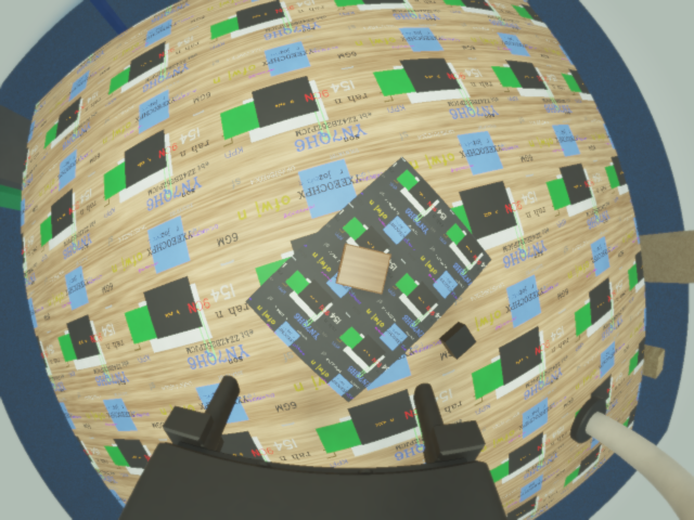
- depth at the book at (363, 321) (cm): 25.7
- the spot at pixel (569, 192)-the block at (362, 269) closer to camera: block at (362, 269)
- the spot at pixel (618, 183) distance from the book at (363, 321) (cm): 52.2
- the spot at pixel (184, 12) z distance from camera (cm): 26.0
- the spot at pixel (66, 311) ↔ the block at (362, 269) distance (cm): 43.1
